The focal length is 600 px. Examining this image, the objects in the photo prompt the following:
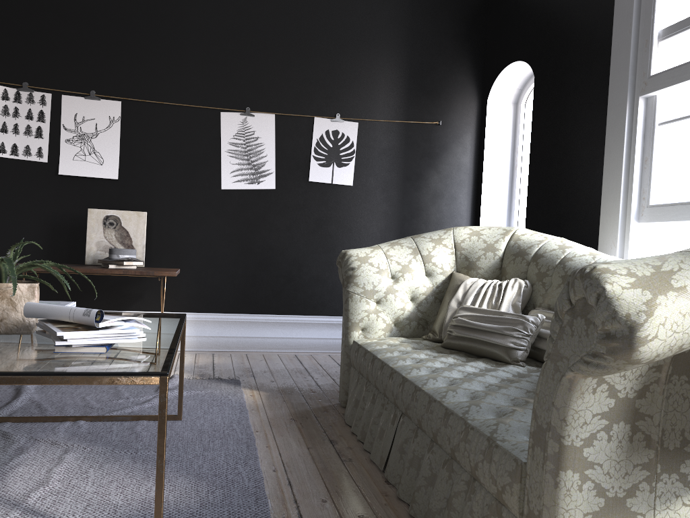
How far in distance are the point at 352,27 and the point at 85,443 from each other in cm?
415

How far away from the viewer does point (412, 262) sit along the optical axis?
3.64m

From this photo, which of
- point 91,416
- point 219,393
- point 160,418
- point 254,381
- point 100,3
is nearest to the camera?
point 160,418

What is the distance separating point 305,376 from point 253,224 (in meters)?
1.55

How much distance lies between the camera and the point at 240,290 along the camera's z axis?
5238 millimetres

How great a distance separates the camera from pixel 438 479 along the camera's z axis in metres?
2.02

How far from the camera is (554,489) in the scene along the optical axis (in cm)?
139

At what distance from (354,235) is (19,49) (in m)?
3.11

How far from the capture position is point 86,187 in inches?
194

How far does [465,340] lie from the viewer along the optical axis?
117 inches

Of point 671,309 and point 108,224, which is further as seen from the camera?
point 108,224

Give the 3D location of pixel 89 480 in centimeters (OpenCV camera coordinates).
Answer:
(-98, 81, 230)

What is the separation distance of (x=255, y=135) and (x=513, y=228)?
8.43 feet

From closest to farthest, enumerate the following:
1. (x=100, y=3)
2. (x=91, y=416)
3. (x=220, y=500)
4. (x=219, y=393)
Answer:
(x=220, y=500), (x=91, y=416), (x=219, y=393), (x=100, y=3)

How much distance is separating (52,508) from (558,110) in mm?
4026

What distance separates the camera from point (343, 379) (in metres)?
3.55

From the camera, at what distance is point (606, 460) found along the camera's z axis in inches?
54.5

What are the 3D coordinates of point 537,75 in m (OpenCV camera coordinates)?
(1.52, -1.55, 4.72)

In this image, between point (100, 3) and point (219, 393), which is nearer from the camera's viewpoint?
point (219, 393)

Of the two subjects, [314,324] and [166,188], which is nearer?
[166,188]

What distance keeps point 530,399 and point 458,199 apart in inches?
148

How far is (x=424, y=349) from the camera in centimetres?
310

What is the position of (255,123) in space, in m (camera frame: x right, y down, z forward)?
(-0.78, -1.28, 5.19)
